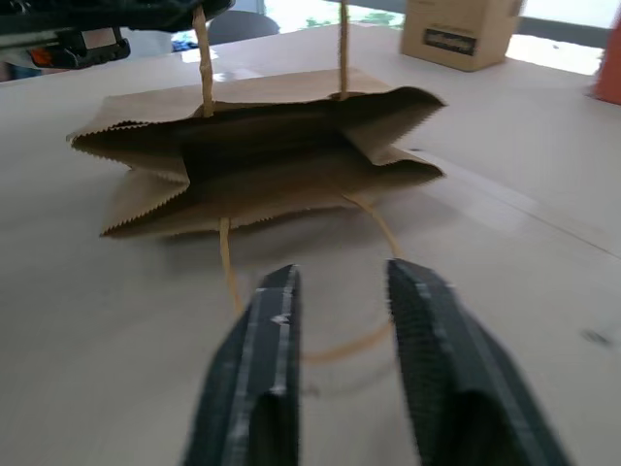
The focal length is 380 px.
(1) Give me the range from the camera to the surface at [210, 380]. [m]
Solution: 0.064 metres, roughly.
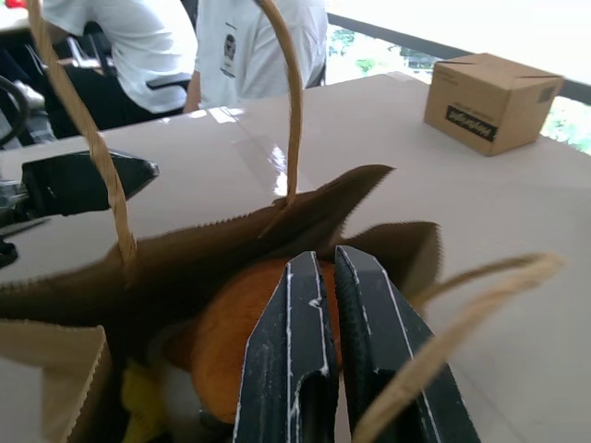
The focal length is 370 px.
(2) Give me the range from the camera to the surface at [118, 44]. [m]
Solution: 1.150 metres, roughly.
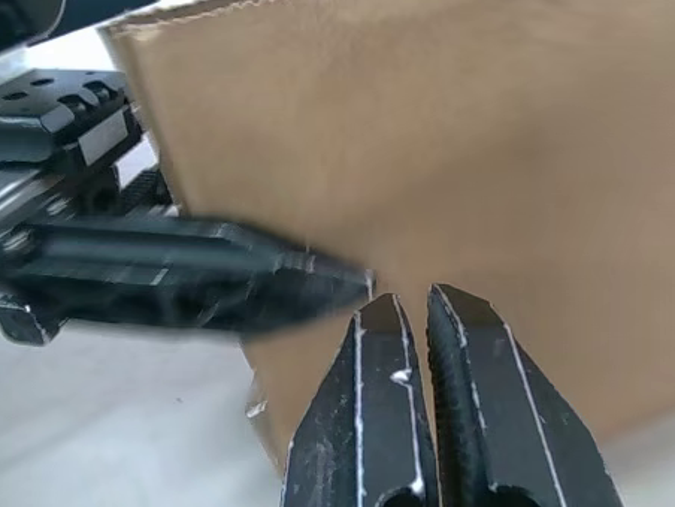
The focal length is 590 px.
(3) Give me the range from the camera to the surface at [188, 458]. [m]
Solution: 0.191 metres, roughly.
